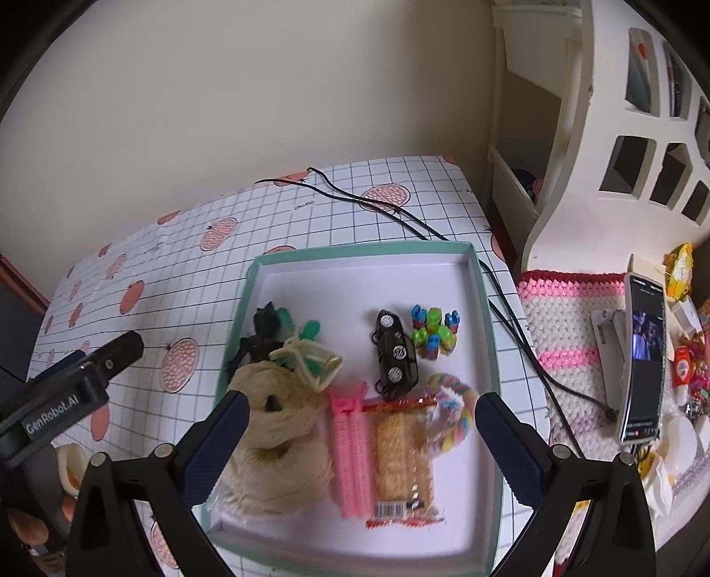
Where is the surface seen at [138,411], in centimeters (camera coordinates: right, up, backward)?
(-27.7, -12.3, -24.1)

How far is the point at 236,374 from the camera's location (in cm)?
19.7

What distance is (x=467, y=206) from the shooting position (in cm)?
31.7

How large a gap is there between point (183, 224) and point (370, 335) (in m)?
0.43

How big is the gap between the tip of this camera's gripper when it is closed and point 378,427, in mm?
72

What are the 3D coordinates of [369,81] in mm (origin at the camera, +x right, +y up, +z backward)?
(15, 363, -314)

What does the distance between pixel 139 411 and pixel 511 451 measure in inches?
14.78

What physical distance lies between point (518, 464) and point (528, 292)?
22.7cm

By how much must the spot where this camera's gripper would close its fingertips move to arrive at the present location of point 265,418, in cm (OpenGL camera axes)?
(-6.5, -3.5, -3.7)

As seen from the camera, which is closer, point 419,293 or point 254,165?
point 419,293

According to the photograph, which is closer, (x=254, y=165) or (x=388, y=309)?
(x=388, y=309)

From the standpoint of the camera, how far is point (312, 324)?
0.819 ft

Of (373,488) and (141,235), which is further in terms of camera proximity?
(141,235)

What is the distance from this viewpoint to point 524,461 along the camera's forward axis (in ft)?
0.21

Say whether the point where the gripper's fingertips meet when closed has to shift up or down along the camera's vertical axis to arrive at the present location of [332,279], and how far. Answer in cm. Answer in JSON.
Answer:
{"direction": "up", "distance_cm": 7.2}

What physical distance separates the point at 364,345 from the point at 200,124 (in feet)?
1.58

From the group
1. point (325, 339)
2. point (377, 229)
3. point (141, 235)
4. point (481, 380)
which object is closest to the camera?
point (481, 380)

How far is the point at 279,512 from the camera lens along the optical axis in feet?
0.49

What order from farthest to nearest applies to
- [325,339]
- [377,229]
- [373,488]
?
1. [377,229]
2. [325,339]
3. [373,488]

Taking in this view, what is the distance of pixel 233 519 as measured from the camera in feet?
0.57

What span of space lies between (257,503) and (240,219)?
383 mm

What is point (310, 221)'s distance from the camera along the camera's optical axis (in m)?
0.34

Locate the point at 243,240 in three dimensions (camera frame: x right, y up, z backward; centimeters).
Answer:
(-16.5, 10.3, -35.2)

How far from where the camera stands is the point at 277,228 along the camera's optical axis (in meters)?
0.35

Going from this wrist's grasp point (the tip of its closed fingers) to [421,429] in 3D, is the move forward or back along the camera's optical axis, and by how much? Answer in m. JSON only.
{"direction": "forward", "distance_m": 0.048}

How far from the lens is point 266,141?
0.40 m

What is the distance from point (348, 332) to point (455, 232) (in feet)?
0.57
